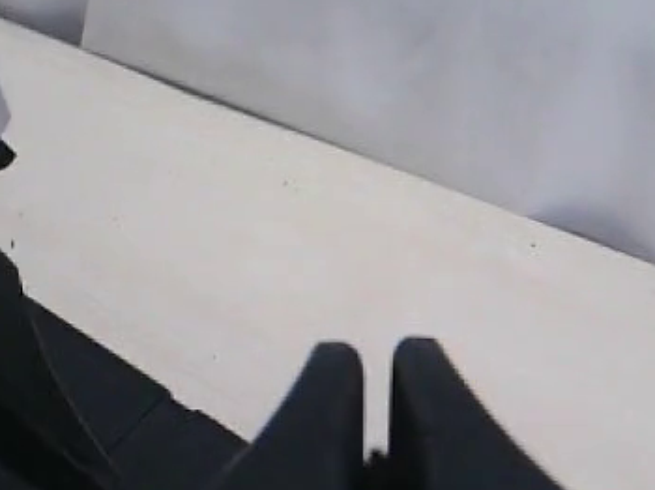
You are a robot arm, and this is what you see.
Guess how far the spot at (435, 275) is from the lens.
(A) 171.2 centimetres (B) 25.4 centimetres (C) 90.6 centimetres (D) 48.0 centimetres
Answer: (D) 48.0 centimetres
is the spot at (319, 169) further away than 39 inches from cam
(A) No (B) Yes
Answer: (A) No
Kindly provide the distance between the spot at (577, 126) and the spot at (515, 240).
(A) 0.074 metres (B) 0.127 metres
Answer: (A) 0.074 metres
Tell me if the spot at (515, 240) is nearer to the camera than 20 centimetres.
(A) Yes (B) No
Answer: (B) No
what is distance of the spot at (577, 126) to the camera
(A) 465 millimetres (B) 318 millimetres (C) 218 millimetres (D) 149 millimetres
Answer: (A) 465 millimetres
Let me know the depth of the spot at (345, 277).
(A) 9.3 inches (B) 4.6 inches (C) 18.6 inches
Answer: (C) 18.6 inches
